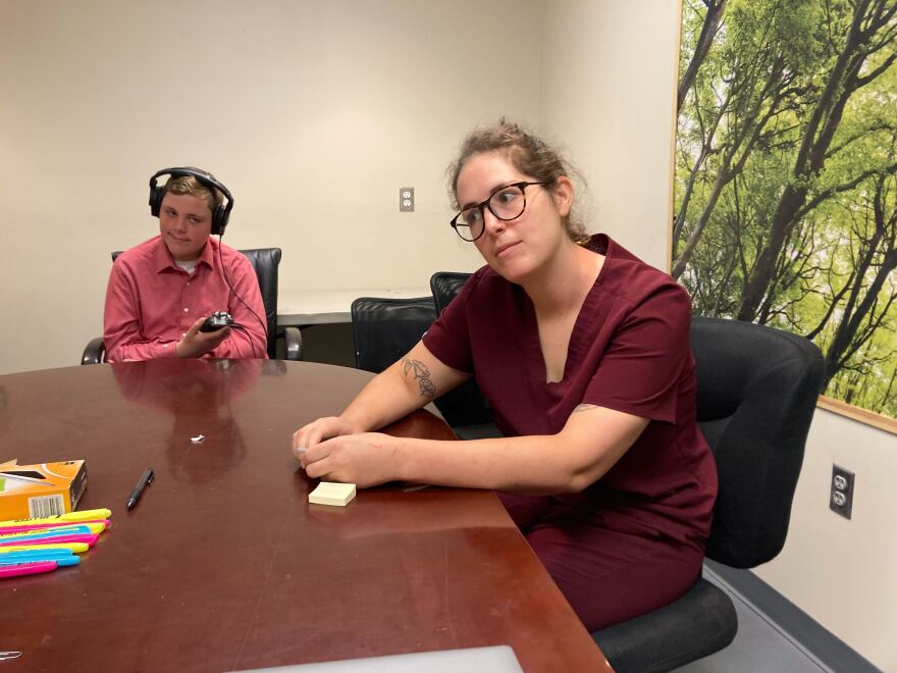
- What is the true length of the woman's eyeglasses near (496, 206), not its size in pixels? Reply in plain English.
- It measures roughly 0.15 meters.
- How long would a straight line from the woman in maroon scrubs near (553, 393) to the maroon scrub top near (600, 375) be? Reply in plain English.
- 0.14 meters or so.
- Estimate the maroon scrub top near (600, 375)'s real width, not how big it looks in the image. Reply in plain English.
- It's about 0.50 meters across.
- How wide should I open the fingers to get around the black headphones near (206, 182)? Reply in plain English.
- My estimate is 0.21 meters.
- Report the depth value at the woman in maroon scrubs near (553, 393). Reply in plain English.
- Depth: 1.30 meters.
